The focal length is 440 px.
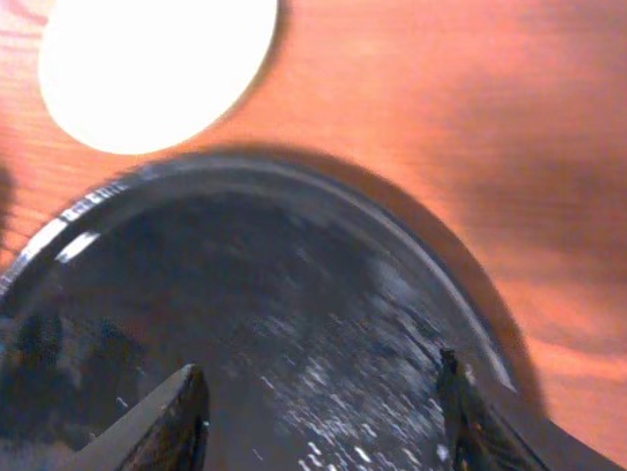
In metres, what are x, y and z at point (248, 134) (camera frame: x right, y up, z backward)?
(-0.043, 0.067, -0.288)

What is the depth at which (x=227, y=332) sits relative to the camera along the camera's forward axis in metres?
0.256

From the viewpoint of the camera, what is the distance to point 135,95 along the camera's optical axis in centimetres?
32.2

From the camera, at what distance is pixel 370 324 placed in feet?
0.770

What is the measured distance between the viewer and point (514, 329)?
218 millimetres

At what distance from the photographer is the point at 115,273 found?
0.932 feet

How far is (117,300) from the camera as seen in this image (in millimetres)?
281

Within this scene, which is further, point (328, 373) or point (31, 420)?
point (31, 420)

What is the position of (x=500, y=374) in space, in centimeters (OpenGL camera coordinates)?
(8.8, -6.5, -20.6)

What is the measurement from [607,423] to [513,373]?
44 mm

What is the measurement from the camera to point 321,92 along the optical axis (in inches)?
11.00

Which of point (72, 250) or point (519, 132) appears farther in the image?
point (72, 250)

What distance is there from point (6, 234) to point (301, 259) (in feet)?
0.796

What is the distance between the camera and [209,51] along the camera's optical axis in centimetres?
31.2

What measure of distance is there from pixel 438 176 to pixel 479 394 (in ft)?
0.615

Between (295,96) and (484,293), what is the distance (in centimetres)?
16.7

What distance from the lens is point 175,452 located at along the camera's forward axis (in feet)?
0.254

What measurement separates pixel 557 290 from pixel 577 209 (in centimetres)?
4.3

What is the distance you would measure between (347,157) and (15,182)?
0.873 feet

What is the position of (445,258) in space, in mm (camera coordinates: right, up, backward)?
(71, -12, -236)

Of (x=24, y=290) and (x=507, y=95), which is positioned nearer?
(x=507, y=95)
